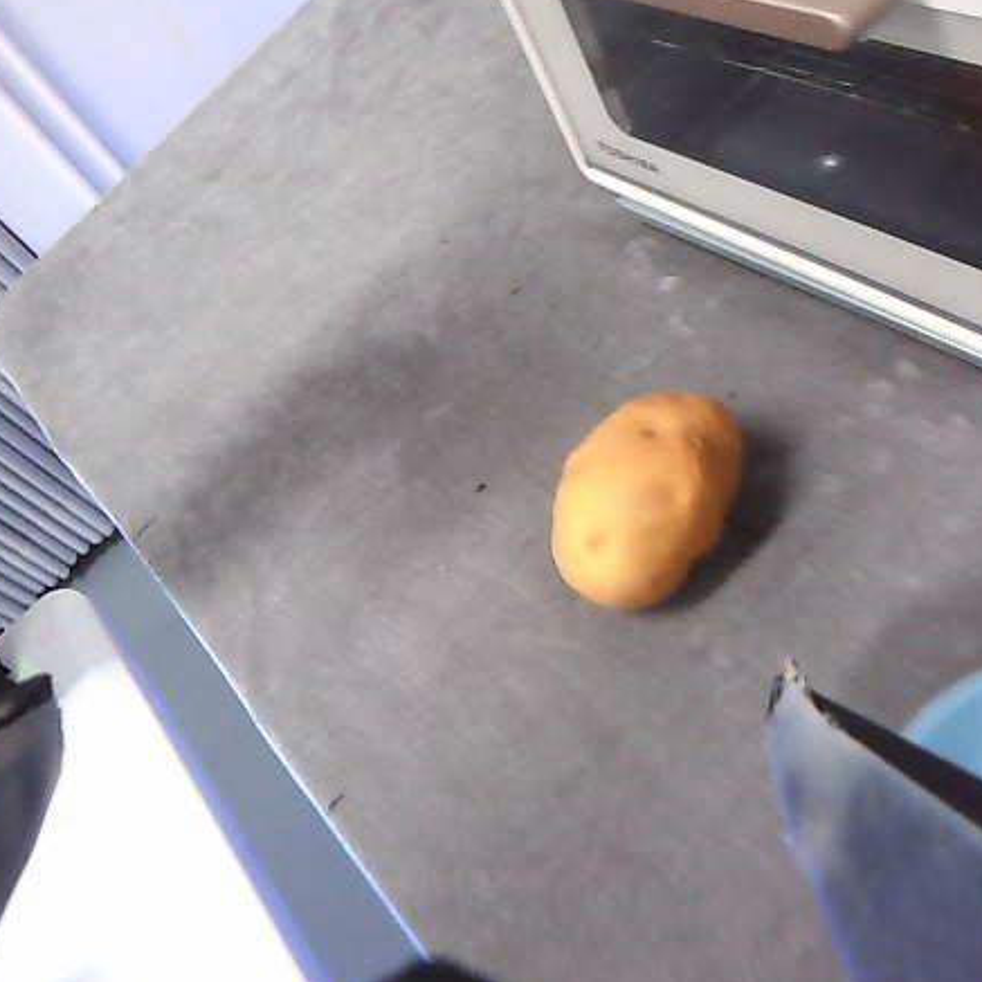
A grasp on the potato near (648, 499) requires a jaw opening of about 66 mm.
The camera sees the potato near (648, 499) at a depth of 381 mm.
